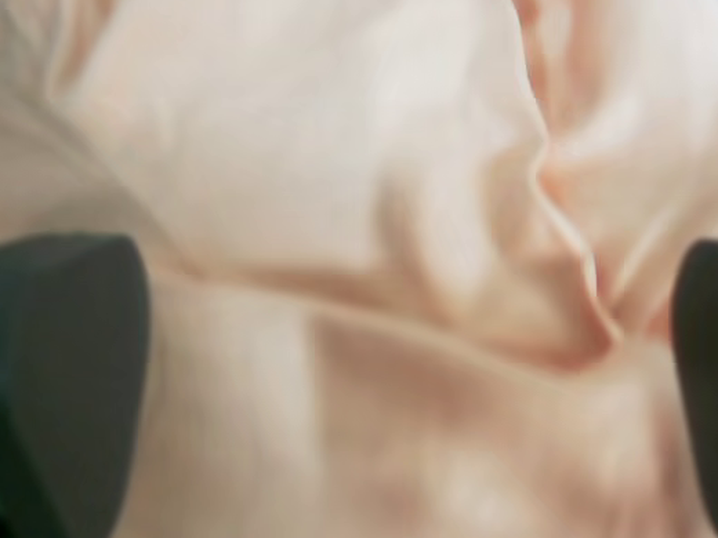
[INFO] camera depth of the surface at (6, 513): 2.9 inches
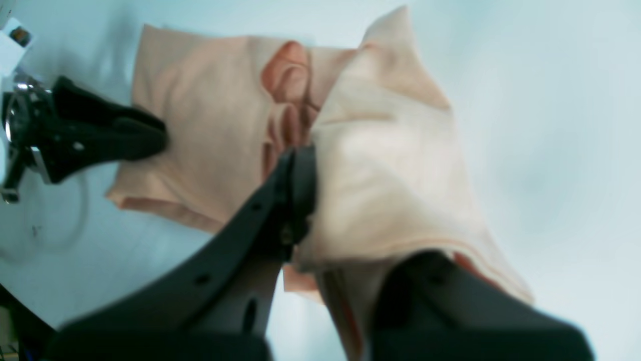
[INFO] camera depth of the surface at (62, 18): 14.5 inches
